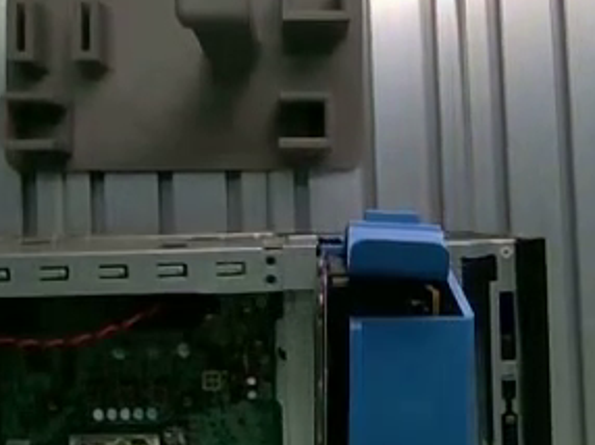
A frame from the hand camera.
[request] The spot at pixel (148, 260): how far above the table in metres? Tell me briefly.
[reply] The spot at pixel (148, 260) is 0.172 meters above the table.
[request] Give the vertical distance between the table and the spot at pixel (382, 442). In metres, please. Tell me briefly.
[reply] Relative to the table, the height of the spot at pixel (382, 442) is 0.355 meters.
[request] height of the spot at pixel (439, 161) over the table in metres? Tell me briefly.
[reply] The spot at pixel (439, 161) is 0.000 meters above the table.
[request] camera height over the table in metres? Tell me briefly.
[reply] The camera is 0.485 meters above the table.
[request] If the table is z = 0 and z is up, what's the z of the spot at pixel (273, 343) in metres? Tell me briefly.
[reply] Relative to the table, the height of the spot at pixel (273, 343) is 0.017 meters.
